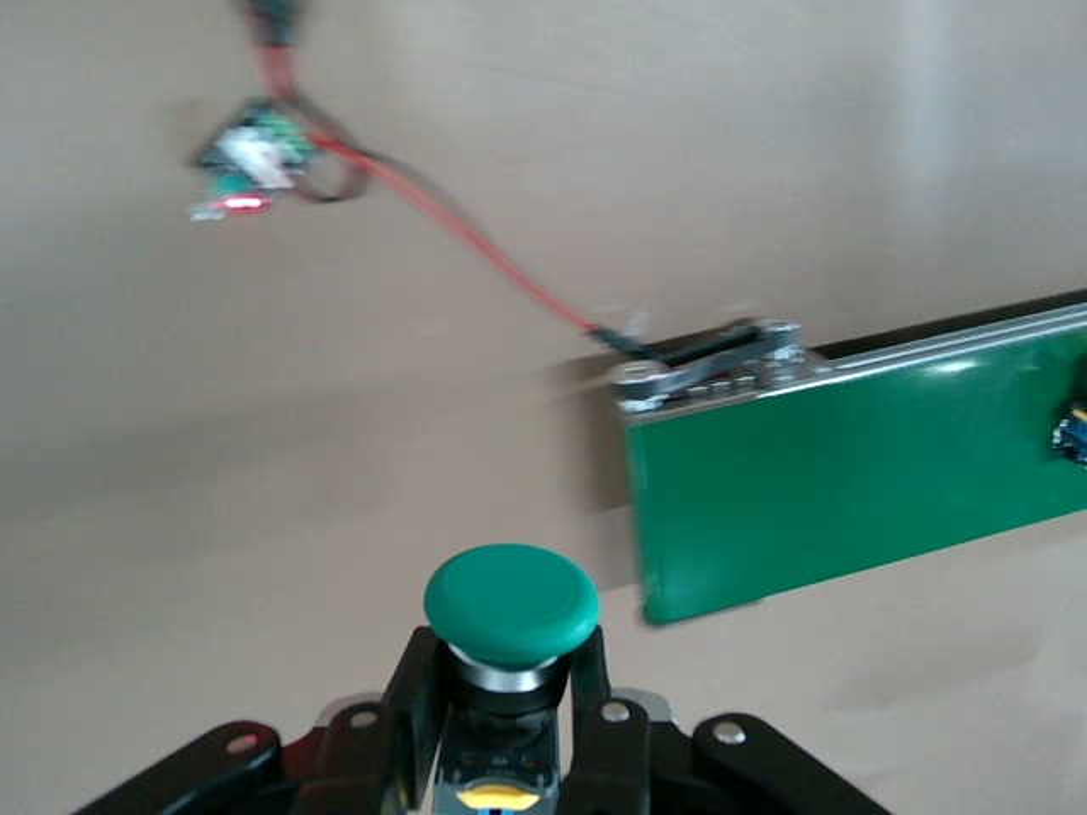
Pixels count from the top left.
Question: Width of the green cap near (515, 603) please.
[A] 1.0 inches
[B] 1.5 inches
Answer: [B] 1.5 inches

